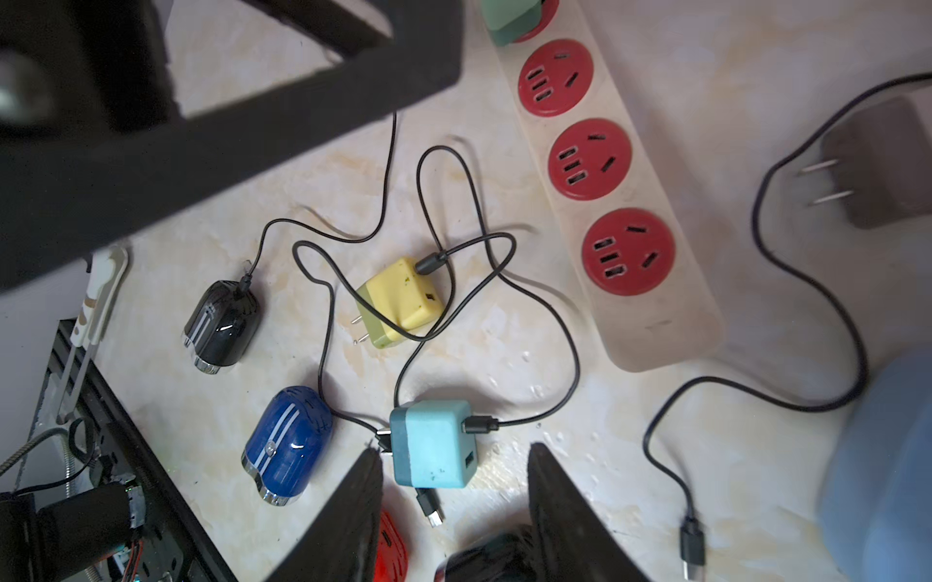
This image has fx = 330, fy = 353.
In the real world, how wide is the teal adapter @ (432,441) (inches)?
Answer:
2.0 inches.
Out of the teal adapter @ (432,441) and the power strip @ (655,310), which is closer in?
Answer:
The power strip.
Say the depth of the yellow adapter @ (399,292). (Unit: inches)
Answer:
7.9 inches.
